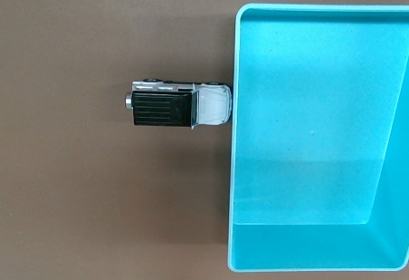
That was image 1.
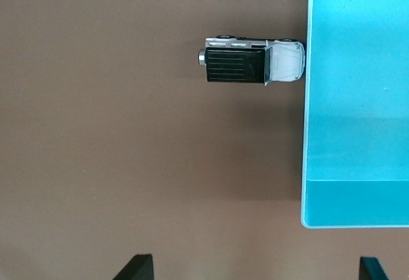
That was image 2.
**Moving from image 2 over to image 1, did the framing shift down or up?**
Up

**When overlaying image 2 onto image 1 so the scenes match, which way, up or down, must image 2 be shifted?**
Down

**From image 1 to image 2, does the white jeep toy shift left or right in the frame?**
Right

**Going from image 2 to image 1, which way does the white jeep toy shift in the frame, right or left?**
Left

